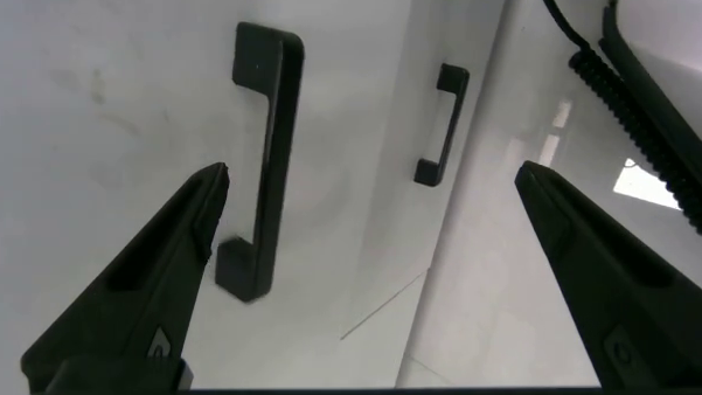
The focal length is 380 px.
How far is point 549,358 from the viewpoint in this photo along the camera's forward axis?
0.448 m

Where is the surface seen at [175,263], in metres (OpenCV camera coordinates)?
(-0.039, 0.015, 0.085)

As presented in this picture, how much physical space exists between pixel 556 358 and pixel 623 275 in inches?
17.45

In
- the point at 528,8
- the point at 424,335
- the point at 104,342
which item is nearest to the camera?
the point at 104,342

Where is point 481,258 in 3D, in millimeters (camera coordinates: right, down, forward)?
(157, 74, 461)

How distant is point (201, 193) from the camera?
10.4 centimetres

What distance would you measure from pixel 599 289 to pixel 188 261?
0.318 ft

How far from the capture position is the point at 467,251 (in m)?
0.472

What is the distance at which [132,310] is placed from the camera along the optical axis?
70 mm

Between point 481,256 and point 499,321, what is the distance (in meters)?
0.084

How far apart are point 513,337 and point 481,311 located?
0.153 ft

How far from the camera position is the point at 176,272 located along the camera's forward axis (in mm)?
86

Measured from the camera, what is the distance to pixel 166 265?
8.1 cm

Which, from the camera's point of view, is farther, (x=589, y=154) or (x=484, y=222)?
(x=484, y=222)

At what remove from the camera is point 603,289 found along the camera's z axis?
85 millimetres

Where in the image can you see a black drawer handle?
(262, 160)

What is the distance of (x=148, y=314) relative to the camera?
7.2 centimetres

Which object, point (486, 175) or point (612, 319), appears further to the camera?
point (486, 175)
